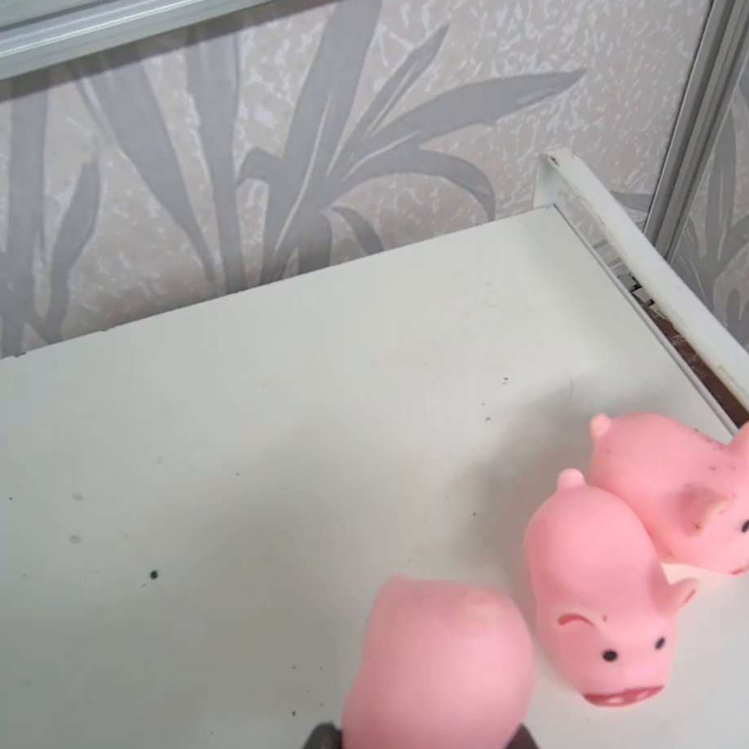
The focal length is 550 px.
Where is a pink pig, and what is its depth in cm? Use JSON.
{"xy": [433, 684], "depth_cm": 7.6}
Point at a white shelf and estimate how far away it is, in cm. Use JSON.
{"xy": [149, 429], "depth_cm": 18.2}
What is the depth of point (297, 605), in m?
0.148
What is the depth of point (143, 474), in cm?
17.3
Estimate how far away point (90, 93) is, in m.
0.321
